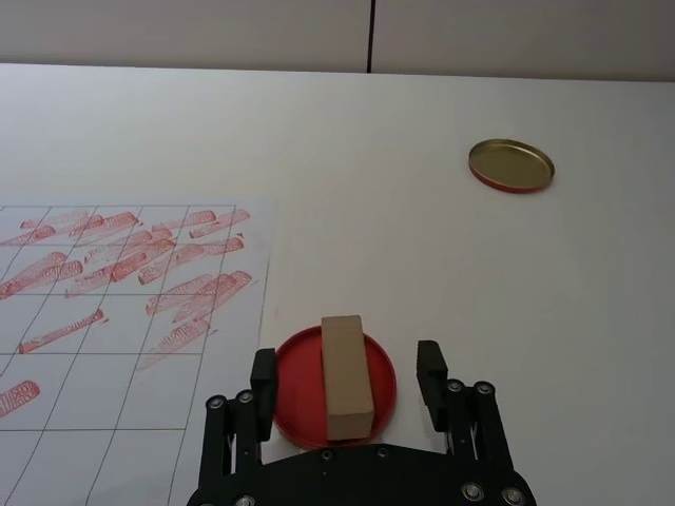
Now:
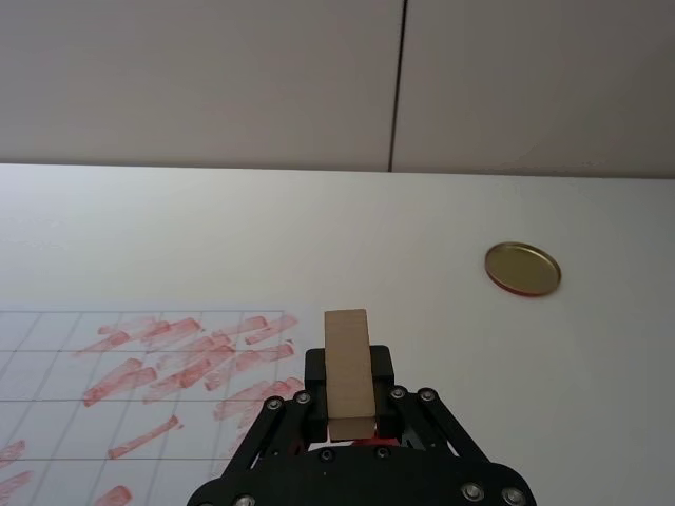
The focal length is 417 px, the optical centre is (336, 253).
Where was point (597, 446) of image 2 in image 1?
[585, 341]
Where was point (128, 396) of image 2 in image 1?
[47, 290]
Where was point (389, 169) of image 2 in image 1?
[368, 70]
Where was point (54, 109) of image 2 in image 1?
out of view
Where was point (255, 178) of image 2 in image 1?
[215, 75]
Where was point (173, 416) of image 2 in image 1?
[98, 310]
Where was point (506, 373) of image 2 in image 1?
[487, 268]
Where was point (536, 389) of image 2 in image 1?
[519, 284]
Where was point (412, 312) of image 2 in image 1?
[383, 207]
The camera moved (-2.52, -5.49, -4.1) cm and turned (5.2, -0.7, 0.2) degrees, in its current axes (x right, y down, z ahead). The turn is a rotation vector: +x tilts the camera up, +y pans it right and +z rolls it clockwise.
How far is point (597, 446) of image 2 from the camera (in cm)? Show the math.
Same point in image 1: (585, 341)
Lens distortion: small
Without the rotation = (585, 341) rotated by (-5.2, 0.7, -0.2) degrees = (598, 381)
Shift in y = 381 − 446 = -65 px
Pixels from centre = 381 − 253 = 128 px
Depth = (focal length × move down − pixels from centre × move ahead) / shift = (417 × (-5.49) − 128 × (-4.1)) / (-65) = (-2289.33 − (-524.8)) / (-65) = -1764.53 / (-65) = 27.1 cm
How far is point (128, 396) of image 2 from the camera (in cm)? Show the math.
Same point in image 1: (47, 290)
Lens distortion: small
Without the rotation = (47, 290) rotated by (-5.2, 0.7, -0.2) degrees = (51, 329)
Shift in x = 51 − 128 = -77 px
Pixels from centre = 51 − 336 = -285 px
Depth = (focal length × move right − pixels from centre × move ahead) / shift = (417 × (-2.52) − (-285) × (-4.1)) / (-77) = (-1050.84 − 1168.5) / (-77) = -2219.34 / (-77) = 28.8 cm
